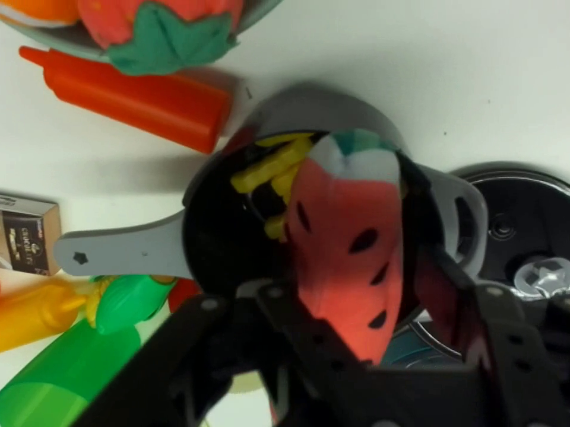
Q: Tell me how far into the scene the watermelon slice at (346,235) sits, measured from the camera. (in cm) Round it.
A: 15 centimetres.
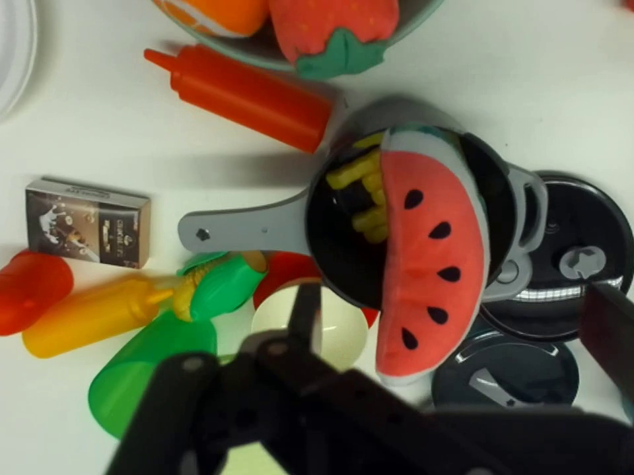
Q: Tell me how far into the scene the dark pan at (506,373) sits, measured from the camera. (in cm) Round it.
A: 36 centimetres.
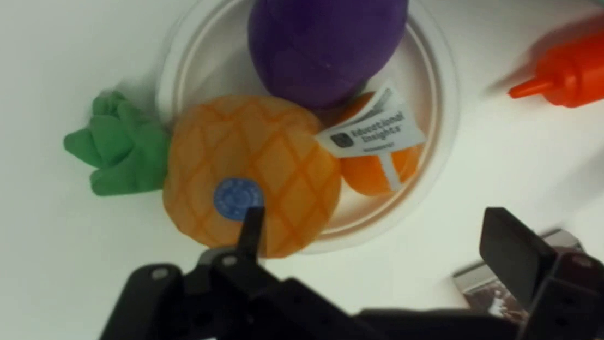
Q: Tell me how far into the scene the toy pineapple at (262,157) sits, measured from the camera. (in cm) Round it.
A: 19 centimetres.
